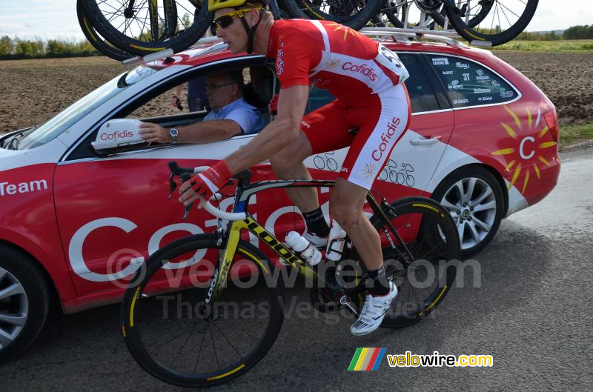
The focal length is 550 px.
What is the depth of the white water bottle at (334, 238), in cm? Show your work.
Edges: (338, 223), (330, 260)
Actual size ≈ 21.9 cm
Apparent size = √((338 - 330)² + (260 - 223)²) = 38 px
Depth = focal length × actual size / apparent size = 550 × 21.9 / 38 = 317.0 cm
